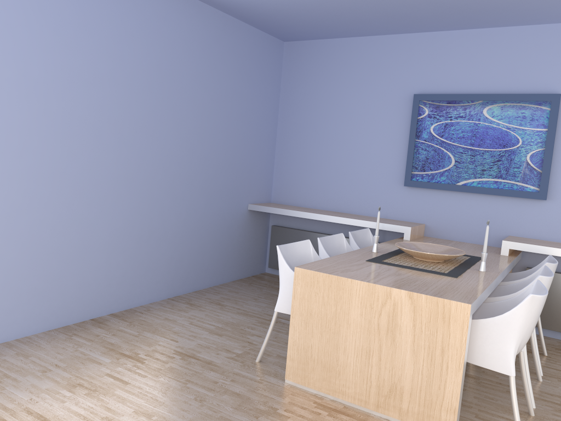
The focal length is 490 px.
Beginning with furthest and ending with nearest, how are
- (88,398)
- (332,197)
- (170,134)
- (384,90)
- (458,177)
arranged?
1. (332,197)
2. (384,90)
3. (458,177)
4. (170,134)
5. (88,398)

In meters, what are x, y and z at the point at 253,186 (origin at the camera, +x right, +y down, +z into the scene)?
(-0.30, -0.27, 5.41)

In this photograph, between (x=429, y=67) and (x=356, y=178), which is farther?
(x=356, y=178)

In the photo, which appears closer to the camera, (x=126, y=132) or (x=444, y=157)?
(x=126, y=132)

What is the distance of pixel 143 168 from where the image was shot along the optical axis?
403cm

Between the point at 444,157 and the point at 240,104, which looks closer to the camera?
the point at 444,157

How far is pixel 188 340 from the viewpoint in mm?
3499

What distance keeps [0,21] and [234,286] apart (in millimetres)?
3116

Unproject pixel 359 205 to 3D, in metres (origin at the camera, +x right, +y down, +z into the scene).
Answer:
(0.84, -0.06, 5.17)

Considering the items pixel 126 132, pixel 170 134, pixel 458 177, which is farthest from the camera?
pixel 458 177

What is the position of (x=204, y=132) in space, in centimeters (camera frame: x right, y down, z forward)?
(-72, -73, 460)

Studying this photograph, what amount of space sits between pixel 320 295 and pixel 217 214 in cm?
234

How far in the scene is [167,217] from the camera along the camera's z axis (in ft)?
14.2

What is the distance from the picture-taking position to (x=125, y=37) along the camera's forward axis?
146 inches

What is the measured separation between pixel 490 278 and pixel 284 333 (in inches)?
62.5

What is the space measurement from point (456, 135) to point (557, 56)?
40.2 inches

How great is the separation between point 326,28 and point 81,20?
7.94 feet

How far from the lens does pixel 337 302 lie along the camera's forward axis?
108 inches

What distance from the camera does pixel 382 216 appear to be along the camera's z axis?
503 cm

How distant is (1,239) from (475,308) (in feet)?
9.42

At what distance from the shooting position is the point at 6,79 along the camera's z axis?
3008mm

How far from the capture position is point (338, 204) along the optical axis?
17.4 ft

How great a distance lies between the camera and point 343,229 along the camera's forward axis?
208 inches
